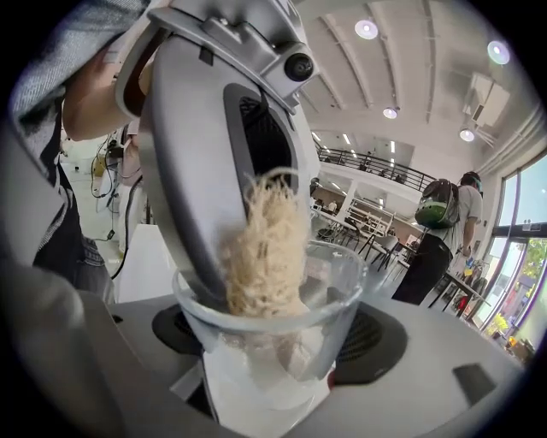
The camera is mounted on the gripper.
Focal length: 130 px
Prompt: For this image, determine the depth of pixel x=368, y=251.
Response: around 219 centimeters

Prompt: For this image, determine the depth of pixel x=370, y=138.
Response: around 513 centimeters

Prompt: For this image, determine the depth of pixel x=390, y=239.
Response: around 186 centimeters

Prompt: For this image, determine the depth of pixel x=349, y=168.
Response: around 520 centimeters

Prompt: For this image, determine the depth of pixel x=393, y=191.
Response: around 395 centimeters

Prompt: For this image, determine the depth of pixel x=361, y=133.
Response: around 479 centimeters

